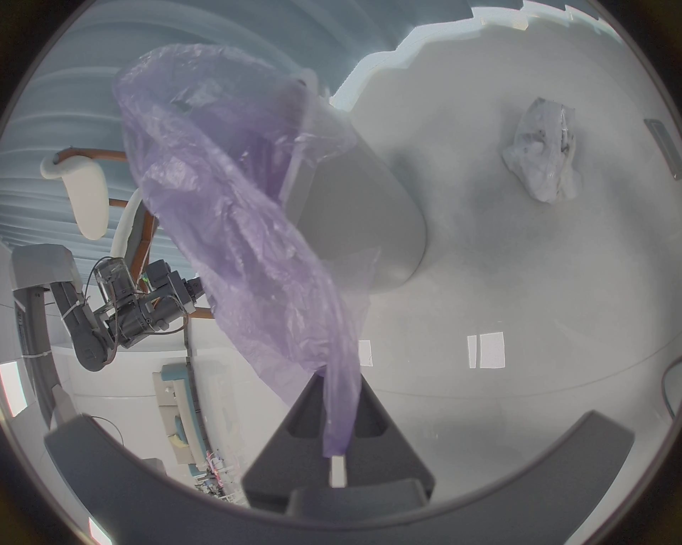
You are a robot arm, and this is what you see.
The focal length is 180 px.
Give me the depth of the surface at (453,346). [metres]
Answer:
0.211
Tell me how far it is between the surface at (272,400) and the surface at (493,253). [metres]
Answer:
0.716
i need the depth for the surface at (407,428)
[metres]
Answer:
0.231
What's the camera depth reading for the surface at (174,262), in metres?
Answer:
1.444
Measured from the camera, is the surface at (493,389) farther than the surface at (460,206)? True or false?
Answer:
False.
Checking: how far is the surface at (493,253) from my camera right now, in metres?
Answer:
0.190
